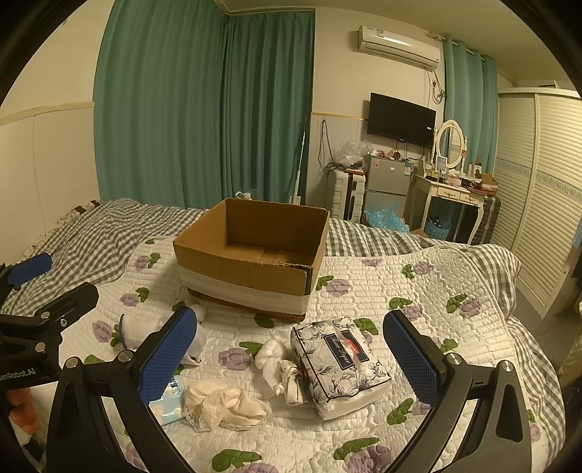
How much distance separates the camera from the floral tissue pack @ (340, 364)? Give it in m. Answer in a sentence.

The floral tissue pack @ (340, 364) has a depth from the camera of 0.213 m.

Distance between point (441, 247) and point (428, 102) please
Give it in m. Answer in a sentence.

In the real scene, point (441, 247) and point (428, 102) are separated by 2.204 m, point to point.

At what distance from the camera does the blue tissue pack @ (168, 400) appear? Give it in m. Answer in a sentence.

Looking through the camera, the blue tissue pack @ (168, 400) is about 0.182 m away.

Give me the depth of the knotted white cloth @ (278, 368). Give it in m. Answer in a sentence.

In this image, the depth of the knotted white cloth @ (278, 368) is roughly 0.242 m.

